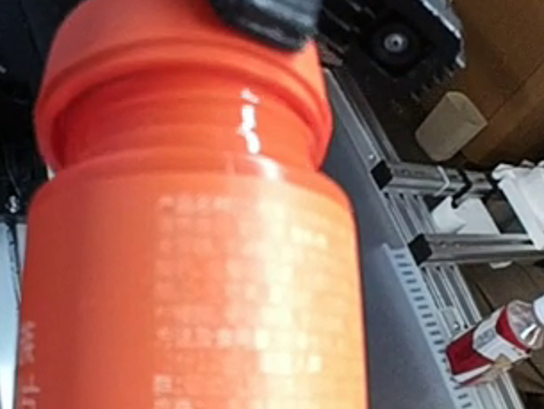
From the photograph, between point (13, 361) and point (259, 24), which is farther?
point (13, 361)

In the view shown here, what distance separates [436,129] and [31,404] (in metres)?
2.61

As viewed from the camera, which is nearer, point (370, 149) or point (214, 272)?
point (214, 272)

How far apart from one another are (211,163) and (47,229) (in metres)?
0.02

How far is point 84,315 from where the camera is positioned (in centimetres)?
6.6

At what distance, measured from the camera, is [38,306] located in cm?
7.0

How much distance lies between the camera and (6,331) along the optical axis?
0.39 m

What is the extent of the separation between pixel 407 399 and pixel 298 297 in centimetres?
53.7

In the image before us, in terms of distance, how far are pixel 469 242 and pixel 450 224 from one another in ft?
0.13

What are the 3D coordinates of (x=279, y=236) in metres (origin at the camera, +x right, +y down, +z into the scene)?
(0.001, 0.004, 0.071)

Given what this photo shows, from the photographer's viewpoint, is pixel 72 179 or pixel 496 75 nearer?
pixel 72 179

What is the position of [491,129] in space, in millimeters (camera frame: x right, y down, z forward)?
(983, -320, 2557)

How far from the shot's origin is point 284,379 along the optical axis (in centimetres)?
6.6

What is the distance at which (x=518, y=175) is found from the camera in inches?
35.36

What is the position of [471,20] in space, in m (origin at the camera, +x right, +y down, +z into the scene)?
(0.968, -0.850, 2.672)

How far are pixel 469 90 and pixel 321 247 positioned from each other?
2.79 meters

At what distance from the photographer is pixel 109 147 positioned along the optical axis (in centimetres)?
7.6

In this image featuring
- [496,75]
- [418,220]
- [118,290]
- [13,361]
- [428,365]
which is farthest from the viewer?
[496,75]

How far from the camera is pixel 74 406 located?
2.47 inches

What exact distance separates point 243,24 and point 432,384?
580 millimetres

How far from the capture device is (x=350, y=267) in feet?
0.27

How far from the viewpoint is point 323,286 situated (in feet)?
0.24

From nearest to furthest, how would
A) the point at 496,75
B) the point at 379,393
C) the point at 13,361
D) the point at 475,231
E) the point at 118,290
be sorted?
the point at 118,290
the point at 13,361
the point at 379,393
the point at 475,231
the point at 496,75
